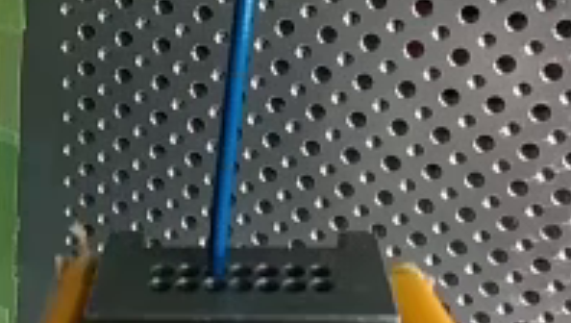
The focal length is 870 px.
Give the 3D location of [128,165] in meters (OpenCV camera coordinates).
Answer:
(-0.084, 0.002, 0.462)

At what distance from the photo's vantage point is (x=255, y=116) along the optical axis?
17.05 inches

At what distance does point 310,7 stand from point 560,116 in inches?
4.87

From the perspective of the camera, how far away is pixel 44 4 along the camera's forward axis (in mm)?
427

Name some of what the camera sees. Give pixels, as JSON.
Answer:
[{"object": "connector", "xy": [240, 295]}]

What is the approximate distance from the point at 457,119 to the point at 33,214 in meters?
0.24

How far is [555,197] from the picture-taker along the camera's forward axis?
422mm

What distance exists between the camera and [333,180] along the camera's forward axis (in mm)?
441

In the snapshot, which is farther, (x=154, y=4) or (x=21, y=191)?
(x=21, y=191)

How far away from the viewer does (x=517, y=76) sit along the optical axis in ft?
1.30

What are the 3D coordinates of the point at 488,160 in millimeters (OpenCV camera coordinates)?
(96, -1, 420)

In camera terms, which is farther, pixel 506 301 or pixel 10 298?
pixel 10 298

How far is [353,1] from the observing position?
395 millimetres

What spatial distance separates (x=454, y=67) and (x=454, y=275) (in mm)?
115

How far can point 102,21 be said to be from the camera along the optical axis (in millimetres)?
425

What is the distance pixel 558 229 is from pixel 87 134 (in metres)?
0.24

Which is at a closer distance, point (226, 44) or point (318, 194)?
point (226, 44)

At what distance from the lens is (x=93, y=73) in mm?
439
